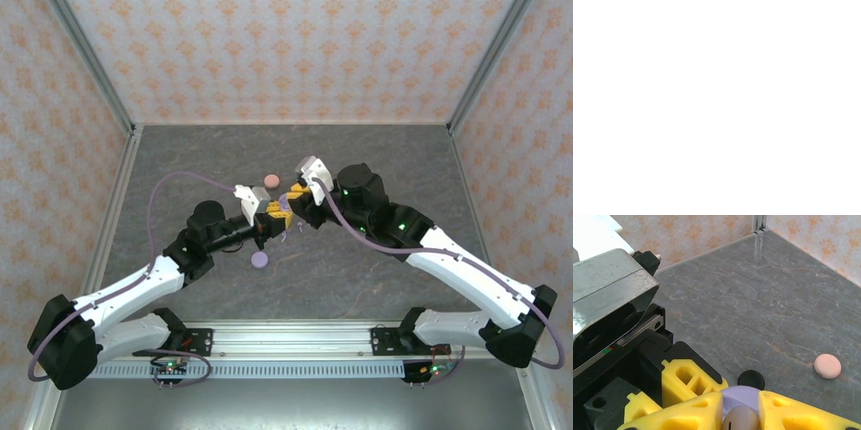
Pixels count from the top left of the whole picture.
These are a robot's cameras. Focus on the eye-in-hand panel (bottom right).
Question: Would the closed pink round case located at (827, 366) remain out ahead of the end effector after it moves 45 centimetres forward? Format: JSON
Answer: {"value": false}

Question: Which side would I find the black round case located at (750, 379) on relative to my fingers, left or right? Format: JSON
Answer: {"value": "right"}

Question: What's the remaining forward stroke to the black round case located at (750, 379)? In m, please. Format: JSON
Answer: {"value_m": 0.264}

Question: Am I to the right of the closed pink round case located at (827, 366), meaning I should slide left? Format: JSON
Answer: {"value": false}

